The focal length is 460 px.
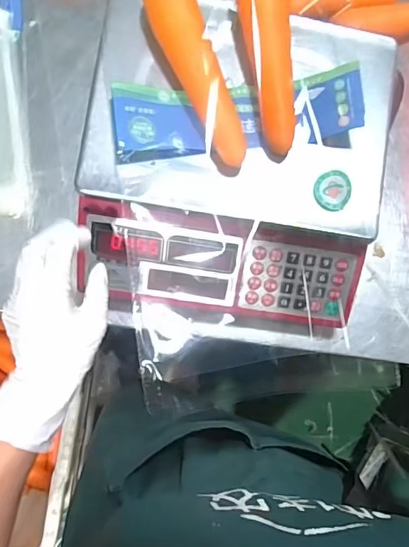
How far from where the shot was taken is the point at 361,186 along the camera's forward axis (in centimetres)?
45.3

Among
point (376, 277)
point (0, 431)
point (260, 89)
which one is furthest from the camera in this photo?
point (376, 277)

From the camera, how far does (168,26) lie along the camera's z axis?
452 millimetres

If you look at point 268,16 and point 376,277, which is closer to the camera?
point 268,16

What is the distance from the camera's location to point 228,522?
268 millimetres

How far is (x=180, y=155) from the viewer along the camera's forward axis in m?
0.465

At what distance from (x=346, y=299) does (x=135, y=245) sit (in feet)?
0.767

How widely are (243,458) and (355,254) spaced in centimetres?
23.9

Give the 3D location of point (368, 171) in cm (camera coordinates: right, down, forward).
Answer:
(16.6, -10.2, 45.9)

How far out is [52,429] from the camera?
1.209 ft

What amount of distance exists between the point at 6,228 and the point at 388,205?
1.488ft

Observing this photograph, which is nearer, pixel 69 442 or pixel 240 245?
pixel 240 245

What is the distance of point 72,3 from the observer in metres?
0.603

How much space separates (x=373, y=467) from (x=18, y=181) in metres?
1.038

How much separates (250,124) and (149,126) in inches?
3.85

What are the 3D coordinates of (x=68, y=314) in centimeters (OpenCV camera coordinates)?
(-10.5, 3.3, 37.2)

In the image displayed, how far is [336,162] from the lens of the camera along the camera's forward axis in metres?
0.456

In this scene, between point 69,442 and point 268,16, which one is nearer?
point 268,16

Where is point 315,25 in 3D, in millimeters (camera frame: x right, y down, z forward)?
(116, -253, 487)

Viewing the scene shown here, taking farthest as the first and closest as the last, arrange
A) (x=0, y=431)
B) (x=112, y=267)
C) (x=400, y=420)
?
(x=400, y=420) > (x=112, y=267) > (x=0, y=431)

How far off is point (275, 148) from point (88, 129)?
179 millimetres

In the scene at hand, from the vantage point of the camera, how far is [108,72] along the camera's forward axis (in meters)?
0.476

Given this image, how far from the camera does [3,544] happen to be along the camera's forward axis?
353mm
